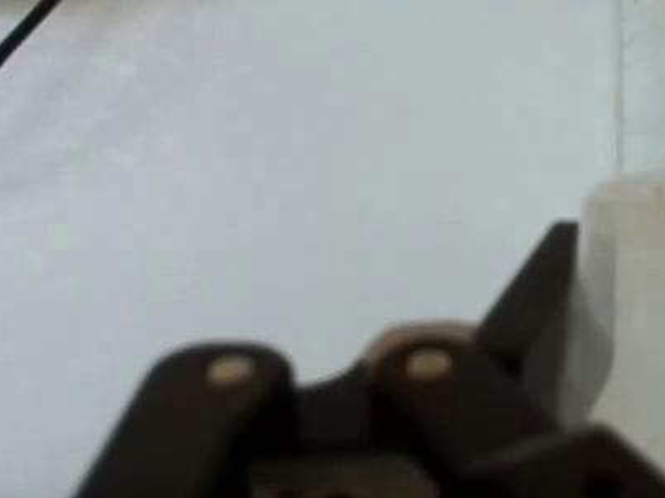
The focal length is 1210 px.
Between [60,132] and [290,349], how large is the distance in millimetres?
180

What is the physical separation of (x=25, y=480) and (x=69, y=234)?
14.6 centimetres

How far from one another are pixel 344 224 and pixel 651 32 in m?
0.214

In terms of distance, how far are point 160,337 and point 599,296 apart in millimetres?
603

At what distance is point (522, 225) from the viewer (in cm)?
71.6

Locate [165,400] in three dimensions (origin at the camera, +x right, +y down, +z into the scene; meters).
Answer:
(-0.015, 0.014, 0.117)

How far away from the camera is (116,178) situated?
71.8 cm

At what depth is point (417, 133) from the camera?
70.7 centimetres

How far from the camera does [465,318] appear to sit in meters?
0.728

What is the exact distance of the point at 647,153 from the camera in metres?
0.705

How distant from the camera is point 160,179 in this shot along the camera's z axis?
0.717m

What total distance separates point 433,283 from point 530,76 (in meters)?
0.136

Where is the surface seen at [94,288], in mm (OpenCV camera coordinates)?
(-132, 21, 731)

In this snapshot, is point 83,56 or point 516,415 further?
point 83,56

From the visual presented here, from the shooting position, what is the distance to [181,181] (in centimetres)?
71.7

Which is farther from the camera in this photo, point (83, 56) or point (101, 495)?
point (83, 56)

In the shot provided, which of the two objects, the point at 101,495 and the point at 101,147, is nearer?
the point at 101,495

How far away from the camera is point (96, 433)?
74.7cm

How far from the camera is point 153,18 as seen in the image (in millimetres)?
699

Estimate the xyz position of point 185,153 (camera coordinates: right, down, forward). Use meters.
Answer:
(-0.082, -0.056, 0.714)

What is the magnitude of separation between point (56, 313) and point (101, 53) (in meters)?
0.151
